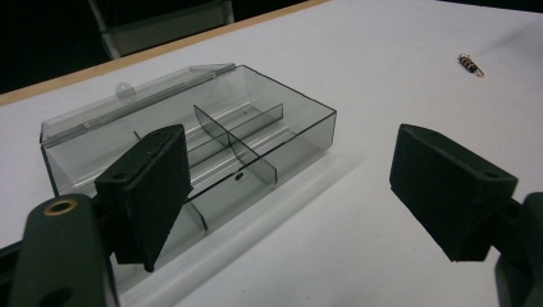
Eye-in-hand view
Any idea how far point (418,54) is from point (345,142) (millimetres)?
My estimate is 233 mm.

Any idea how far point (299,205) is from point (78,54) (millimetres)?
My estimate is 1860 mm.

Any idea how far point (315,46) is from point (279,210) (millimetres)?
My estimate is 321 mm.

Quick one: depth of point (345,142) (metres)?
I'd say 0.249 m.

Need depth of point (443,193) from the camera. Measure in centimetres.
Point (443,193) sits about 8.1 cm away.

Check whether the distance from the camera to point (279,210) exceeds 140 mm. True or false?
true

